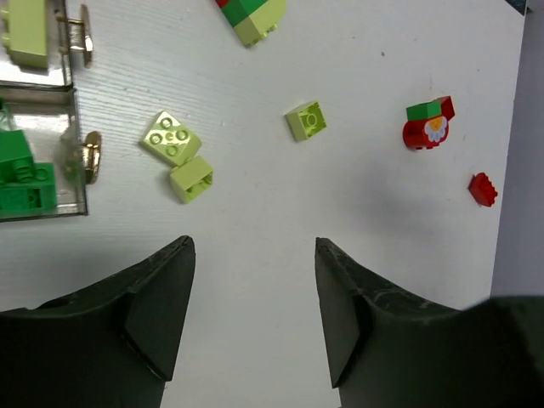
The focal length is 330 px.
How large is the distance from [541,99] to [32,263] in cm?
86.7

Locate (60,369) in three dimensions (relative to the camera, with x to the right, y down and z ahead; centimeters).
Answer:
(-3.6, 2.8, 5.8)

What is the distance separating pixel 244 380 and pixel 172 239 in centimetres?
18.5

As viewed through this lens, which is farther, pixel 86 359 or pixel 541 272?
pixel 541 272

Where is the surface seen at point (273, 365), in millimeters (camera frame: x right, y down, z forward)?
(9, 186, 389)

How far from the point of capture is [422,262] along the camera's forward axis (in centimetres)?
52.7

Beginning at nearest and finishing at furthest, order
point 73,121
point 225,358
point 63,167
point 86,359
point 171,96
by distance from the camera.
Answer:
point 86,359, point 73,121, point 63,167, point 171,96, point 225,358

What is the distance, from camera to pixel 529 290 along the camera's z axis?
25.72 inches

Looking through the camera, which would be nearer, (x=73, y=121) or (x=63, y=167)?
(x=73, y=121)

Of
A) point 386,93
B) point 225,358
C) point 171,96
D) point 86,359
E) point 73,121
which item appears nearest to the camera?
point 86,359

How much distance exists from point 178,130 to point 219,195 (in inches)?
3.08

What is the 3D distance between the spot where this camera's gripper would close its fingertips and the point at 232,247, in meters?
0.199

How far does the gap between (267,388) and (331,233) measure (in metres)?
0.199

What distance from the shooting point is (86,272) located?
27.4 centimetres

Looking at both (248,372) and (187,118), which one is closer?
(187,118)

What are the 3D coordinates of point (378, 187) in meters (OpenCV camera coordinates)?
(0.154, -0.027, 0.454)

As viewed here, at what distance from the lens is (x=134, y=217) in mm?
291

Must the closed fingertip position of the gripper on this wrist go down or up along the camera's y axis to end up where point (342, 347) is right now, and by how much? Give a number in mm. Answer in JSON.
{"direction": "down", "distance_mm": 22}

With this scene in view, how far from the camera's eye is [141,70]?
0.281 metres

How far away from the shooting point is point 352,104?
0.413m

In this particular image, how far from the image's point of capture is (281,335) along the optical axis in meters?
0.392

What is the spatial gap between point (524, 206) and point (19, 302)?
0.825 meters

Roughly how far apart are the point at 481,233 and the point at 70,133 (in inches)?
26.65

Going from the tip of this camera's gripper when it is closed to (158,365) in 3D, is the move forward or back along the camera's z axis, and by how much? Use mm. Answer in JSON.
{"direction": "back", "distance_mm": 49}

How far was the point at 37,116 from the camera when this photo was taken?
24.4 centimetres

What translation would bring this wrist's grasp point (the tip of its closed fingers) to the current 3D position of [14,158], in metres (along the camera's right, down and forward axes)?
(-0.150, -0.047, 0.054)

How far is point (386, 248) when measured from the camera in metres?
0.477
